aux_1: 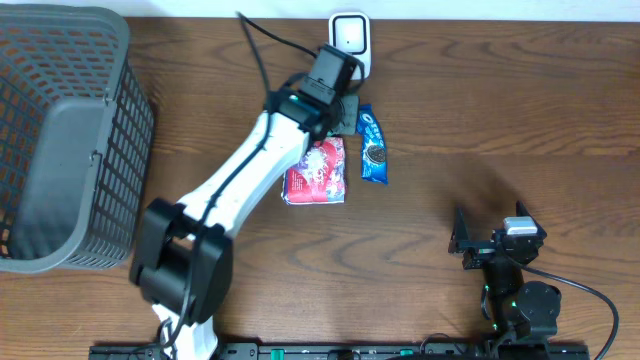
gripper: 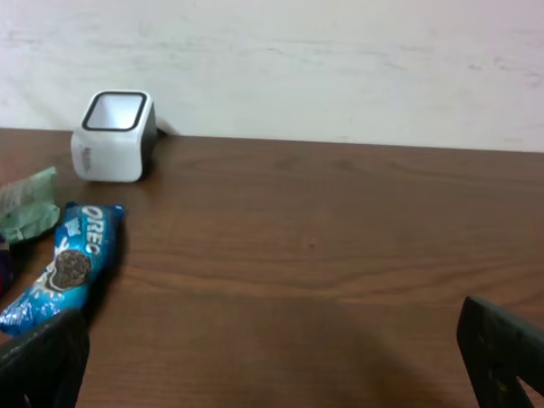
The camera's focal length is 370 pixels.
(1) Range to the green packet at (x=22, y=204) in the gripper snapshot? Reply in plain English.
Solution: Somewhere near 35.5 centimeters.
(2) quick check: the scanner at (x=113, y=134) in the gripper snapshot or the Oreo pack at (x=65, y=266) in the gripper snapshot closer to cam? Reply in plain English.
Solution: Pretty sure it's the Oreo pack.
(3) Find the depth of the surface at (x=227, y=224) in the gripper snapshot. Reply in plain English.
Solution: Looks like 40.3 centimeters.
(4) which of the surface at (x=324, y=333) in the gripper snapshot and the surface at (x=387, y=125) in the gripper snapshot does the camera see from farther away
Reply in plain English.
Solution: The farther one is the surface at (x=387, y=125) in the gripper snapshot.
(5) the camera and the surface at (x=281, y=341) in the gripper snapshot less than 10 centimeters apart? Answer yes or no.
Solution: no
